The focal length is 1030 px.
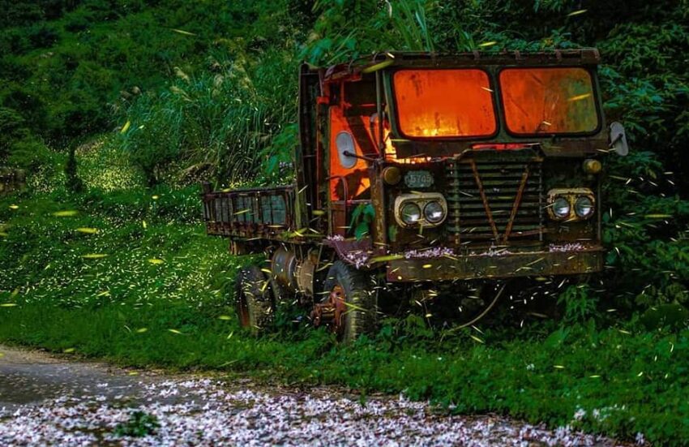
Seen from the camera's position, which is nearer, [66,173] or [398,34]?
[398,34]

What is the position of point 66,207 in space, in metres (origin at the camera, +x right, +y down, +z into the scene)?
(-7.28, -0.42, 27.03)

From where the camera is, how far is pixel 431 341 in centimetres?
991

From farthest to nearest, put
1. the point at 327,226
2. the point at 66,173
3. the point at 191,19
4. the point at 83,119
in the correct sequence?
the point at 191,19 → the point at 83,119 → the point at 66,173 → the point at 327,226

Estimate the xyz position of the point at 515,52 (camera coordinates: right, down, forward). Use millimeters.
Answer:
(1689, -1693, 10234)

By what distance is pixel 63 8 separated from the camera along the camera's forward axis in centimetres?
4969

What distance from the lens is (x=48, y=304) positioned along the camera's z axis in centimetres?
1723

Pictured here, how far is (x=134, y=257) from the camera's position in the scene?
21219 mm

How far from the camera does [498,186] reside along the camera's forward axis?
9.64 meters

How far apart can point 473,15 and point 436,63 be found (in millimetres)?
4401

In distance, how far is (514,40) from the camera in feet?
43.4

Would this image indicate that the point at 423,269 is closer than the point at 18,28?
Yes

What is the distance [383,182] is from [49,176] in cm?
2327

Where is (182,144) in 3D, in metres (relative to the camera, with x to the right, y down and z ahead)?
(-4.19, -2.04, 26.81)

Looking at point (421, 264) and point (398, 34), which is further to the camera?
point (398, 34)

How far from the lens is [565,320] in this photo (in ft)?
33.2

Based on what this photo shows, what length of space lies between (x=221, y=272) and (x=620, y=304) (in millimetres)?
8926

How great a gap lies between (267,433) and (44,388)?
3.39m

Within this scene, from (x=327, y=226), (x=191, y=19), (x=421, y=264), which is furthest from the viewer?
(x=191, y=19)

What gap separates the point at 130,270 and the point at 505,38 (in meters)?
10.0

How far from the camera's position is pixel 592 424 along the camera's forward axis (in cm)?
664

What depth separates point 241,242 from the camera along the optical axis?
1427 centimetres

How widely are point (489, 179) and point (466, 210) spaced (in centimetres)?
36
